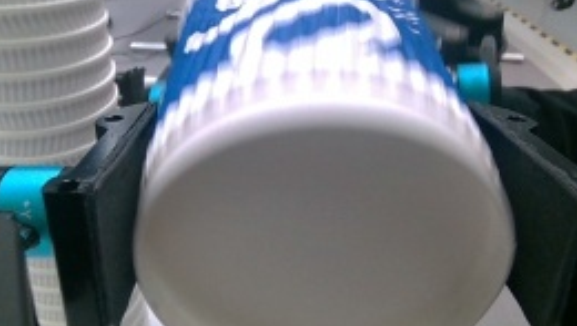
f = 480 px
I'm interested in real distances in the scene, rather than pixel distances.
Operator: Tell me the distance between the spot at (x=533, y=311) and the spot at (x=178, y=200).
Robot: 6.3 cm
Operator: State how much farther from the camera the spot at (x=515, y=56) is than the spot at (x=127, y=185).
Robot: 274.6 cm
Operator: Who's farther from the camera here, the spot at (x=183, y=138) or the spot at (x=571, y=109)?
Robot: the spot at (x=571, y=109)
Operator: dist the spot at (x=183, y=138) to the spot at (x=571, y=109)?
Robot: 41.1 cm
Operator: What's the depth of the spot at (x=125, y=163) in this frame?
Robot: 8.3 cm
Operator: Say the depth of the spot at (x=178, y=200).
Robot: 7.8 cm
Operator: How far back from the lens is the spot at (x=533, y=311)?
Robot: 8.6 cm
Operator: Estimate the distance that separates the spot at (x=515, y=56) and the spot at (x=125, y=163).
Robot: 312.4 cm
